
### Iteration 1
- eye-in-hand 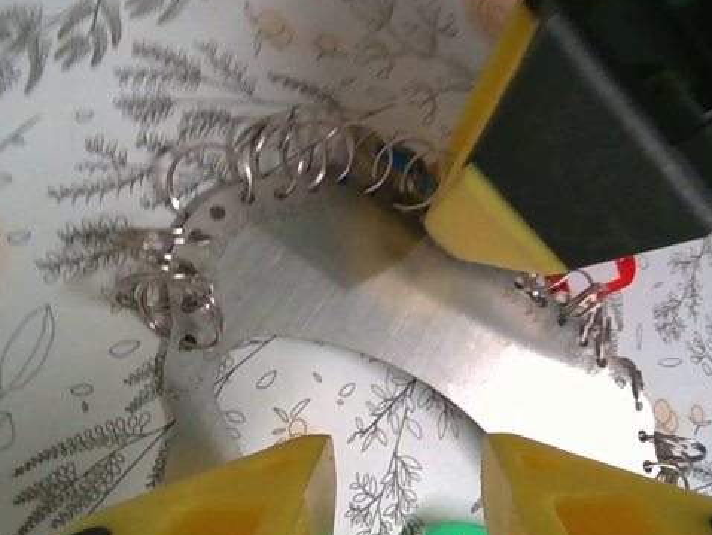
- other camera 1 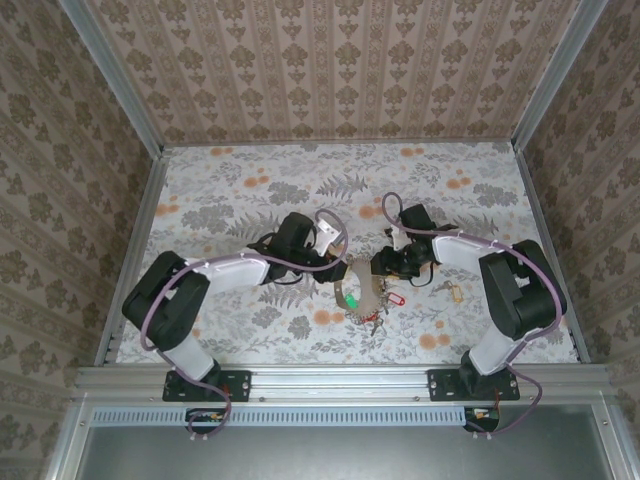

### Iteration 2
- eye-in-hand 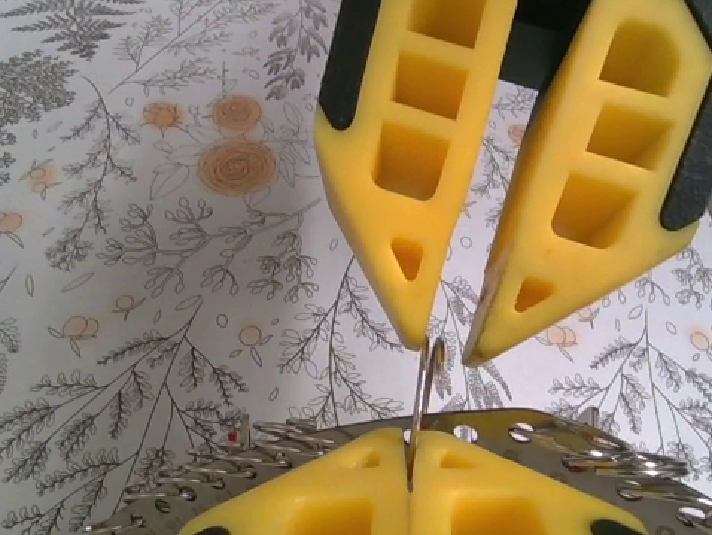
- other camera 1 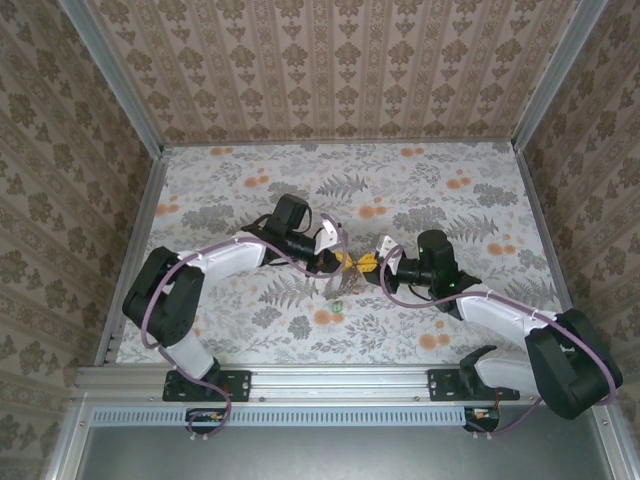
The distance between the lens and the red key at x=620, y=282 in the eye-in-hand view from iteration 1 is 226mm.
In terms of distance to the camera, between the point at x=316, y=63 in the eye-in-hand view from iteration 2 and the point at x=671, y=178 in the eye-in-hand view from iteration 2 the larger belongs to the point at x=316, y=63 in the eye-in-hand view from iteration 2.
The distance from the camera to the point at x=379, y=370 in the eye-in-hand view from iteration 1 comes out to 176mm.
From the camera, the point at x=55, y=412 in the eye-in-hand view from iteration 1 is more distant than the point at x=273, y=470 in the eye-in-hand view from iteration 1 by 60mm.
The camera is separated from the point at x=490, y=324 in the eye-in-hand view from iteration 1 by 196mm.
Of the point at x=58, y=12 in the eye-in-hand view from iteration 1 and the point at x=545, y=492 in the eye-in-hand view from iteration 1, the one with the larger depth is the point at x=58, y=12 in the eye-in-hand view from iteration 1.
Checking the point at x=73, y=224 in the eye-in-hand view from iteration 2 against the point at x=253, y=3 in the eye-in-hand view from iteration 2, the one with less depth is the point at x=73, y=224 in the eye-in-hand view from iteration 2.
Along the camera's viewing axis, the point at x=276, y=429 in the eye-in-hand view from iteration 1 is 159mm out.
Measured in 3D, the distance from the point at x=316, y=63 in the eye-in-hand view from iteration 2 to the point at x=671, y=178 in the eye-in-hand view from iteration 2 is 299mm.
